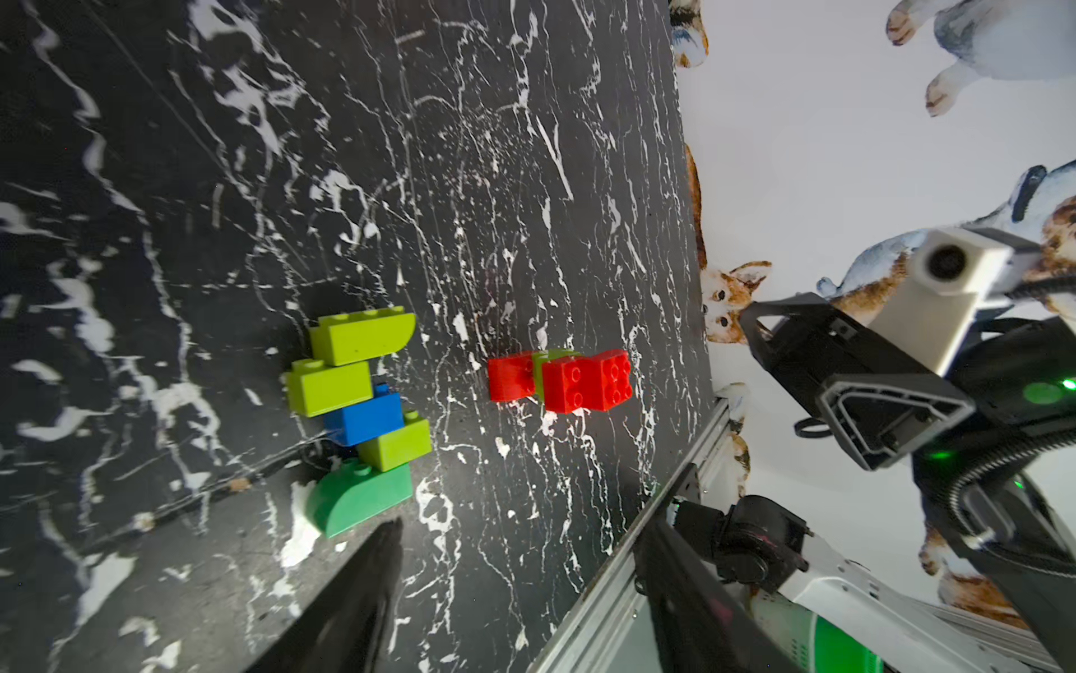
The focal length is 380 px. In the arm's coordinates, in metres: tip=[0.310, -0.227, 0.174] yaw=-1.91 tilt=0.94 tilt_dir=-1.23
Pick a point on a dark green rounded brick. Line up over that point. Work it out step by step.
Dark green rounded brick: at (360, 495)
Going straight down, the gripper lands at: (310, 443)
Gap right in the picture ≈ 0.014 m
Gap up in the picture ≈ -0.022 m
Picture right, in the arm's axes = (cos(yaw), sin(yaw)) = (cos(-1.91), sin(-1.91)) = (-0.333, -0.943)
Picture up, in the arm's axes = (-sin(yaw), cos(yaw)) = (0.943, -0.333)
Move = gap right × picture right + gap up × picture up = 0.014 × (-0.333, -0.943) + (-0.022) × (0.943, -0.333) = (-0.025, -0.006) m
Target = tip + move = (0.310, -0.227) + (-0.025, -0.006) = (0.285, -0.233) m
Length of the move = √((-0.025)² + (-0.006)²) = 0.026 m
Lined up before the move (within 0.02 m)? 0.026 ≥ 0.02, so no
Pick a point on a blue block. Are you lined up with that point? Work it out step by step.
Blue block: at (363, 416)
Going straight down, the gripper lands at: (310, 443)
Gap right in the picture ≈ 0.014 m
Gap up in the picture ≈ 0.015 m
Picture right, in the arm's axes = (cos(yaw), sin(yaw)) = (cos(-1.91), sin(-1.91)) = (-0.333, -0.943)
Picture up, in the arm's axes = (-sin(yaw), cos(yaw)) = (0.943, -0.333)
Move = gap right × picture right + gap up × picture up = 0.014 × (-0.333, -0.943) + 0.015 × (0.943, -0.333) = (0.009, -0.018) m
Target = tip + move = (0.310, -0.227) + (0.009, -0.018) = (0.319, -0.245) m
Length of the move = √(0.009² + (-0.018)²) = 0.02012 m
Lined up (within 0.02 m)? 0.02012 ≥ 0.02, so no
